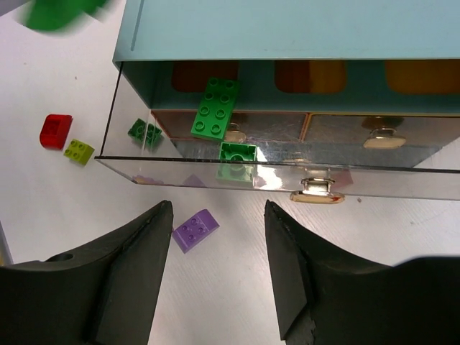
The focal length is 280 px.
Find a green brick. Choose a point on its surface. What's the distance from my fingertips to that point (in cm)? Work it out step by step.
Where the fingertips would meet: pixel (218, 208), depth ≈ 14.9 cm
Green brick: pixel (211, 122), depth ≈ 26.9 cm
Ahead = object depth - fingertip depth = 26.9 - 14.9 = 12.0 cm
Right of the fingertips ≈ -1.1 cm
Down from the fingertips ≈ -6.8 cm
Straight-line distance = √(ahead² + right² + down²) = √(12.0² + (-1.1)² + (-6.8)²) = 13.8 cm
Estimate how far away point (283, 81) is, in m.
0.28
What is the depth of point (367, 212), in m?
0.39
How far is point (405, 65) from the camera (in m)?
0.27
